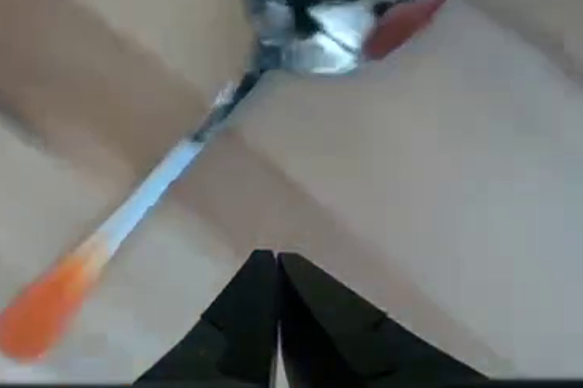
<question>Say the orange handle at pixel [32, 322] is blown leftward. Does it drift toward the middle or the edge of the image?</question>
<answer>the edge</answer>
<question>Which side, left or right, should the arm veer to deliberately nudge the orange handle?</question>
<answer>left</answer>
